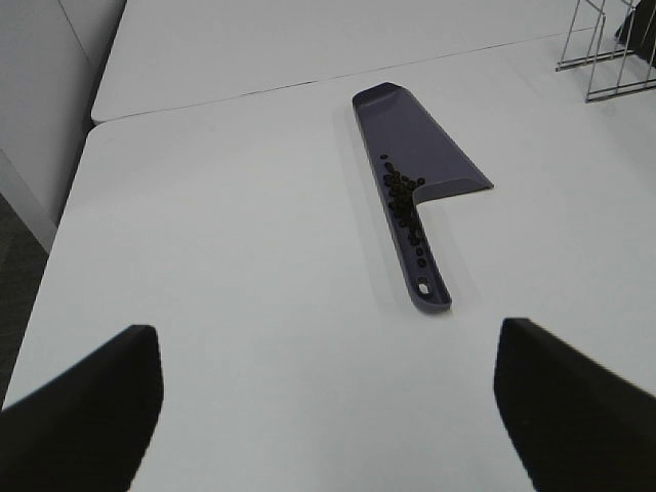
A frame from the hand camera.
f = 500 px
What depth would a depth sensor at the camera report for the dustpan seen at (410,134)? (in mm) No need to be exact. Number only.

609

Estimate how far from the lens the dark floor seen at (19,247) is. (in mm) No need to be exact. Number only.

1532

If I'm looking through this camera, how far away is point (210,165)? (in mm) No need to be exact. Number only.

615

